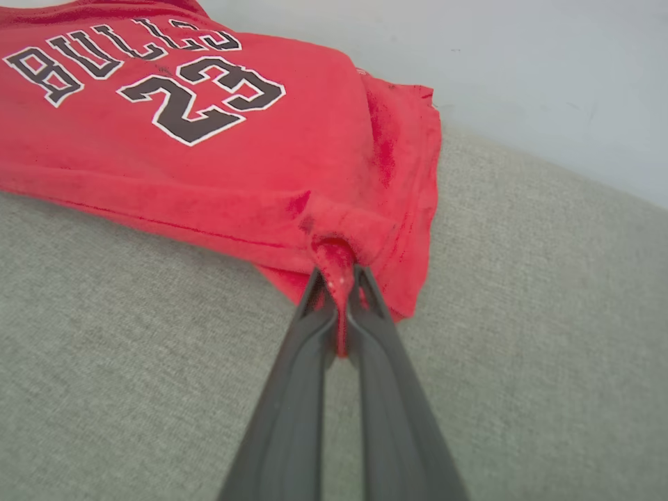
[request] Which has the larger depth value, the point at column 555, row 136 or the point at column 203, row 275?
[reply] the point at column 555, row 136
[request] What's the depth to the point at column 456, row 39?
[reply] roughly 36.5 centimetres
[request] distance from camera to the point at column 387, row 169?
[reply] roughly 20.7 centimetres
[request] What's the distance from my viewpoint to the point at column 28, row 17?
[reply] roughly 24.5 centimetres
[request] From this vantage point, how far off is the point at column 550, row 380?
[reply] roughly 16.7 centimetres
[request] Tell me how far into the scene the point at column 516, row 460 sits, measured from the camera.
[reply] roughly 14.5 centimetres
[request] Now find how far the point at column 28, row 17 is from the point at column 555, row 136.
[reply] roughly 53.4 centimetres
